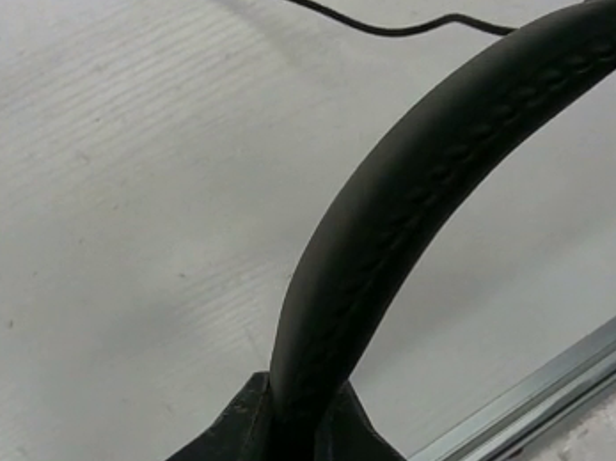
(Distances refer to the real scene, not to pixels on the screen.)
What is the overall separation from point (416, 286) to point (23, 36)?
0.21 meters

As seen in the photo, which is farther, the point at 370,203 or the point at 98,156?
the point at 98,156

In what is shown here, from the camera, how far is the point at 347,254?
104 mm

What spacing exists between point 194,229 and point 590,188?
0.21m

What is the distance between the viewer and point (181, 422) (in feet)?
1.04

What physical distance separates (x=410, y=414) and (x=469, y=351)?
45 millimetres

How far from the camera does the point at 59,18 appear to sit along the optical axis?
30.0 centimetres

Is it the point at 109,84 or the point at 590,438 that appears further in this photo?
the point at 590,438

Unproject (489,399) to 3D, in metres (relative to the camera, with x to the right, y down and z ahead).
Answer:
(0.098, 0.092, 0.365)

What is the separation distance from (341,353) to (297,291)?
0.01m

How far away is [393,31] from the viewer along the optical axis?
0.34 m

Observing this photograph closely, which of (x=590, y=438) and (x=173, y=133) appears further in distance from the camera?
(x=590, y=438)

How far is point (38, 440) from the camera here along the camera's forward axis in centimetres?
30.0

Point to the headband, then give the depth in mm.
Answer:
[446, 126], 103 mm

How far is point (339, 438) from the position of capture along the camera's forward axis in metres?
0.10

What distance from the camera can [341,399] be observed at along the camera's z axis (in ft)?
0.39

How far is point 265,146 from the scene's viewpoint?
0.33m

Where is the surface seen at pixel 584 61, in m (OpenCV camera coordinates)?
(0.040, -0.024, 0.103)
